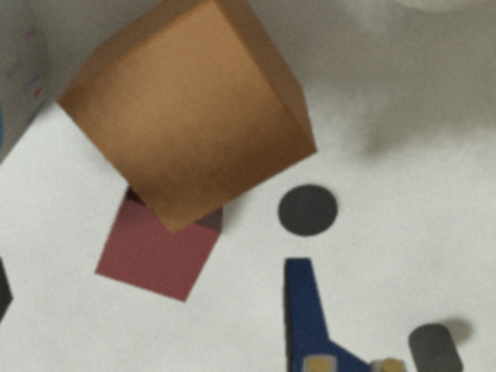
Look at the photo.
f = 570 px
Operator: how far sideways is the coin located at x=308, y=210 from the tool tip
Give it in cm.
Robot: 4.9 to the right
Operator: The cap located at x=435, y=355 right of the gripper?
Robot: Yes.
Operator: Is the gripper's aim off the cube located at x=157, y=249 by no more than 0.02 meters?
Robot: Yes.
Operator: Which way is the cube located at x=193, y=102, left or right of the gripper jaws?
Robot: right
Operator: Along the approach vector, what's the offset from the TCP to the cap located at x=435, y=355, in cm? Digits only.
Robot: 3.7
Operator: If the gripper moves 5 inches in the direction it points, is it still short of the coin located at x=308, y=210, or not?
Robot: No.
